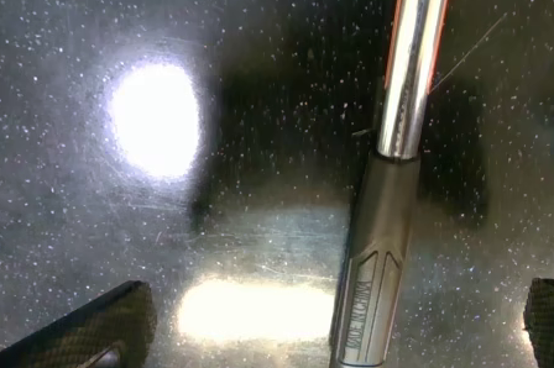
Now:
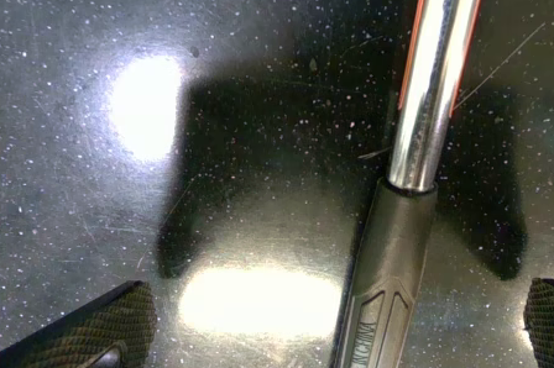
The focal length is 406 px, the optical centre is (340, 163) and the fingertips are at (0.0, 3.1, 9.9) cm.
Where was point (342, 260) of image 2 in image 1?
[339, 229]
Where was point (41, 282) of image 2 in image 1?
[69, 257]
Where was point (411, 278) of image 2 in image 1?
[400, 238]
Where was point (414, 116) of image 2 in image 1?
[398, 91]
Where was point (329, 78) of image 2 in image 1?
[324, 65]
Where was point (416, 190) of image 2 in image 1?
[401, 158]
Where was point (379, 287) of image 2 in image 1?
[372, 247]
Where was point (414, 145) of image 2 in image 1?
[399, 117]
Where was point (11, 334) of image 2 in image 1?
[42, 309]
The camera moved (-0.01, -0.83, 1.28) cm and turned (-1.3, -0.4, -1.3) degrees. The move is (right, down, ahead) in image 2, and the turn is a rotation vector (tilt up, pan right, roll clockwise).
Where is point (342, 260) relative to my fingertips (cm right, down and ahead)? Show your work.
In image 1: (339, 229)
Lens distortion: small
Without the rotation = (339, 229) rotated by (1.3, 0.4, 1.3) degrees = (340, 220)
Disparity in y = 220 - 260 = -40 px
Pixels from centre = 220 - 163 = 57 px
Depth = (focal length · move down - pixels from centre · move ahead) / disparity = (406 · (-0.83) - 57 · 1.28) / (-40) = (-336.98 - 72.96) / (-40) = -409.94 / (-40) = 10.2 cm
Right of the camera = (x - centre x) · depth / focal length = (342 - 340) · 10.2 / 406 = 0.1 cm
Down from the camera = (y - centre y) · depth / focal length = (260 - 163) · 10.2 / 406 = 2.4 cm
Offset = (right, down, depth) - fingertips = (0.1, 2.4, 10.2) - (0.0, 3.1, 9.9) = (0.1, -0.7, 0.3) cm
Between the fingers? maybe
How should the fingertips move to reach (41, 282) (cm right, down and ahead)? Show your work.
In image 1: (69, 257)
Lens distortion: small
Without the rotation = (69, 257) rotated by (1.3, 0.4, 1.3) degrees = (72, 241)
Disparity in y = 241 - 282 = -41 px
Pixels from centre = 241 - 163 = 78 px
Depth = (focal length · move down - pixels from centre · move ahead) / disparity = (406 · (-0.83) - 78 · 1.28) / (-41) = (-336.98 - 99.84) / (-41) = -436.82 / (-41) = 10.7 cm
Right of the camera = (x - centre x) · depth / focal length = (41 - 340) · 10.7 / 406 = -7.9 cm
Down from the camera = (y - centre y) · depth / focal length = (282 - 163) · 10.7 / 406 = 3.1 cm
Offset = (right, down, depth) - fingertips = (-7.9, 3.1, 10.7) - (0.0, 3.1, 9.9) = (-7.9, 0.0, 0.8) cm
Between the fingers? no
